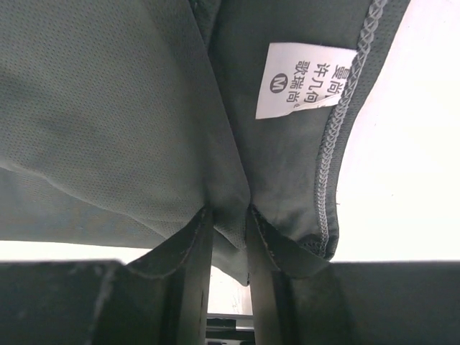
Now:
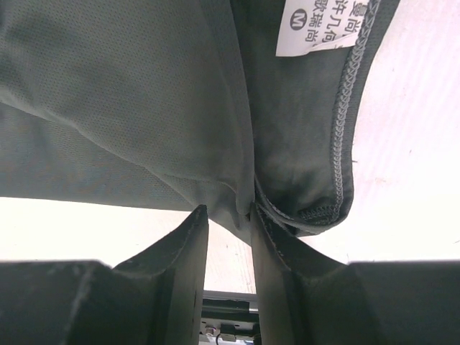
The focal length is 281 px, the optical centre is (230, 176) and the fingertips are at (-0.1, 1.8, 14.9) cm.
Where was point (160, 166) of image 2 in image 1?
[141, 212]
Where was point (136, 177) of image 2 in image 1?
[116, 220]
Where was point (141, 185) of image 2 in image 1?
[120, 228]
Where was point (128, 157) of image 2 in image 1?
[105, 206]
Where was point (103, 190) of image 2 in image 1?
[80, 231]
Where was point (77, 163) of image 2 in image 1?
[49, 207]
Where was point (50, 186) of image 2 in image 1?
[22, 228]
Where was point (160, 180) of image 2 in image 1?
[142, 224]
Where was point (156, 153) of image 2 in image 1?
[135, 200]
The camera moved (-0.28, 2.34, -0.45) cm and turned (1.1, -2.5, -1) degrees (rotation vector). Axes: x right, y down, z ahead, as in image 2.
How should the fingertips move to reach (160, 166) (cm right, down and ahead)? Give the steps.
In image 1: (141, 212)
Lens distortion: small
Corrected for the turn = (141, 212) rotated by (-1.1, 2.5, 1) degrees = (153, 216)
Shift in y = 216 - 166 = 50 px
Pixels from centre = 216 - 176 = 40 px
Depth = (focal length × move down - pixels from centre × move ahead) / shift = (281 × 2.34 - 40 × (-0.45)) / 50 = (657.54 - (-18)) / 50 = 675.54 / 50 = 13.5 cm
Right of the camera = (x - centre x) × depth / focal length = (160 - 230) × 13.5 / 281 = -3.4 cm
Down from the camera = (y - centre y) × depth / focal length = (166 - 176) × 13.5 / 281 = -0.5 cm
From the fingertips = (right, down, depth) - fingertips = (-3.4, -0.5, 13.5) - (-0.1, 1.8, 14.9) = (-3.3, -2.3, -1.4) cm
Is that point where the fingertips would close? no
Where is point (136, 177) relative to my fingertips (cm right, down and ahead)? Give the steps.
In image 1: (116, 220)
Lens distortion: small
Corrected for the turn = (116, 220) rotated by (-1.1, 2.5, 1) degrees = (129, 223)
Shift in y = 223 - 177 = 46 px
Pixels from centre = 223 - 176 = 47 px
Depth = (focal length × move down - pixels from centre × move ahead) / shift = (281 × 2.34 - 47 × (-0.45)) / 46 = (657.54 - (-21.15)) / 46 = 678.69 / 46 = 14.8 cm
Right of the camera = (x - centre x) × depth / focal length = (136 - 230) × 14.8 / 281 = -5.0 cm
Down from the camera = (y - centre y) × depth / focal length = (177 - 176) × 14.8 / 281 = 0.1 cm
From the fingertips = (right, down, depth) - fingertips = (-5.0, 0.1, 14.8) - (-0.1, 1.8, 14.9) = (-4.9, -1.7, -0.1) cm
Is that point where the fingertips would close? maybe
